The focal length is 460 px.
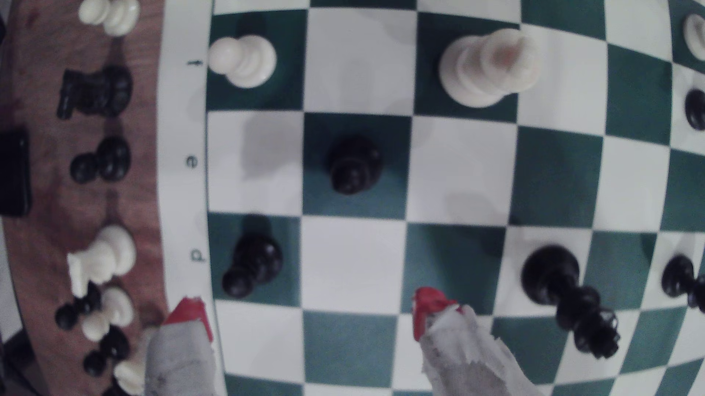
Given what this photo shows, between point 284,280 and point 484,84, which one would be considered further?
point 284,280

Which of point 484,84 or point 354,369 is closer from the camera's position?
point 484,84

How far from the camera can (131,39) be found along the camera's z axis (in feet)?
0.481

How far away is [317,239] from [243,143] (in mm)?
44

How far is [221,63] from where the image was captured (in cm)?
12.1

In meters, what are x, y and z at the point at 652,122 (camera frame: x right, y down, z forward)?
(0.116, -0.035, 0.148)

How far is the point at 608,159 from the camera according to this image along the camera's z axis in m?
0.153

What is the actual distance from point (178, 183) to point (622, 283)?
0.189 meters

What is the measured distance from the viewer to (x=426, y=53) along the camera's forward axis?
0.147 meters

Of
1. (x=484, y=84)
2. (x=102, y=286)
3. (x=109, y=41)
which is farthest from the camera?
(x=102, y=286)

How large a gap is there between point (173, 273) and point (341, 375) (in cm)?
8.3

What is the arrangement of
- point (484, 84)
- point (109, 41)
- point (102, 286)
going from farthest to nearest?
point (102, 286), point (109, 41), point (484, 84)

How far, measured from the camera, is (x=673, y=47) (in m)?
0.139

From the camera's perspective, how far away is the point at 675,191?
0.155 m

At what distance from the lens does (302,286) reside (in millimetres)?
170

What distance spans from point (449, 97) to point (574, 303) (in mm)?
82

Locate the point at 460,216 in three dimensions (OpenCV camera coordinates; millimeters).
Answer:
(32, 3, 161)

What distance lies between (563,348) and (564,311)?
57mm

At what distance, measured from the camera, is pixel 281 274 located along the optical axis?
6.65 inches

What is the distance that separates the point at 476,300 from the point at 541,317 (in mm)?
31

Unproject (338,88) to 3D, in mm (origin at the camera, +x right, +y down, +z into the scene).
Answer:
(-11, -41, 151)

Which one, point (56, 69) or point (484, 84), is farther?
point (56, 69)

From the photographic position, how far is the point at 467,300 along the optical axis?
169 mm
